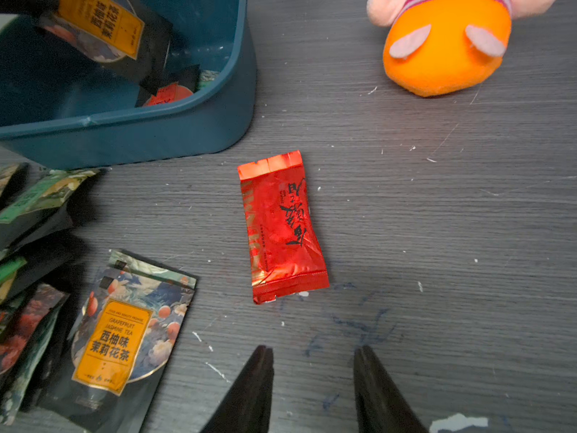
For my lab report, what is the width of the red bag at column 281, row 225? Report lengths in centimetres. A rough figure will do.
5 centimetres
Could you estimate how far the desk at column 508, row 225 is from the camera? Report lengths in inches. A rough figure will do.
7 inches
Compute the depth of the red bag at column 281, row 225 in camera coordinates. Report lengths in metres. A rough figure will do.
0.18 metres
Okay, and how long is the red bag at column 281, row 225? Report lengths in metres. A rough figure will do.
0.10 metres
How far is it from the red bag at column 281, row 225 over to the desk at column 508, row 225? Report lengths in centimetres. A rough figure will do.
16 centimetres
